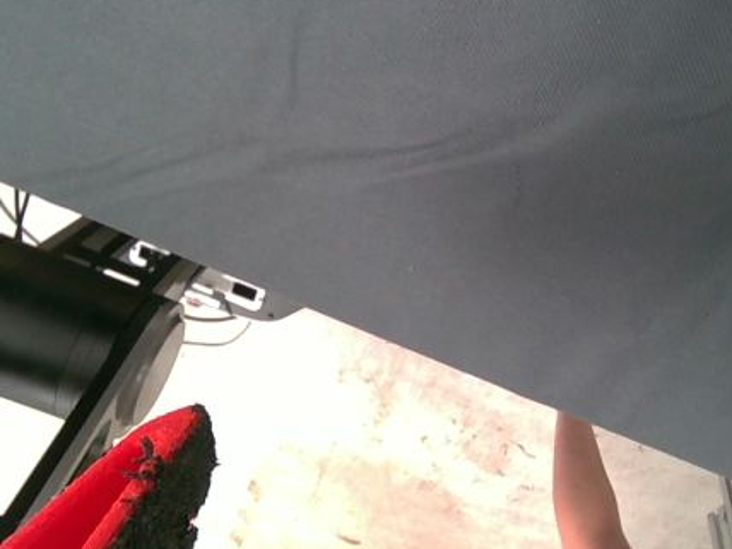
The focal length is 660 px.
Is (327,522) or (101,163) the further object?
(327,522)

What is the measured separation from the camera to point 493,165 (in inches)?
8.03

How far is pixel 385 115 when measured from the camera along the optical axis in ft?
0.661

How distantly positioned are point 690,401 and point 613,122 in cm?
12.7

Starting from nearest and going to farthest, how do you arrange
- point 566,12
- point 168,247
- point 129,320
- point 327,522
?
point 566,12, point 168,247, point 129,320, point 327,522

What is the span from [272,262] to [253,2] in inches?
3.71

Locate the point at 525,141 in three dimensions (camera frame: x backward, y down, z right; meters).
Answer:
(-0.196, -0.041, 0.049)

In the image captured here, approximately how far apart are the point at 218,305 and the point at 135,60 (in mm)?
848

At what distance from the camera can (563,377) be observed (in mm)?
255

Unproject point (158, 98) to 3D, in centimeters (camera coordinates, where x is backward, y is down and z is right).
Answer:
(-21.4, -5.5, -6.4)

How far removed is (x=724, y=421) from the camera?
251 millimetres

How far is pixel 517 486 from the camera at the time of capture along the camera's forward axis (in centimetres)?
164.0

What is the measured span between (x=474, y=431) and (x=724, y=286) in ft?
4.535

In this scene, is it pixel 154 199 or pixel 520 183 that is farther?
pixel 154 199

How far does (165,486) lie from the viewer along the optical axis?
84 mm

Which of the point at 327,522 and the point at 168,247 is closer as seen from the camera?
the point at 168,247

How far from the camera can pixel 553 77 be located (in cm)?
18.2

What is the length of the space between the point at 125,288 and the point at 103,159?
33.8 centimetres

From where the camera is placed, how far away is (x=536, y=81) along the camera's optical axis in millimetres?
184

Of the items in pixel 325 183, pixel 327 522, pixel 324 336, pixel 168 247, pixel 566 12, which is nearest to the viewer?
pixel 566 12

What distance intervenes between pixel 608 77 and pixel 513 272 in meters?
0.076

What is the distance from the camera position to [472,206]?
215 mm

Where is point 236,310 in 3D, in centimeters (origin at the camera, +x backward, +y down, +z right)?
(-103.8, 5.5, -19.4)
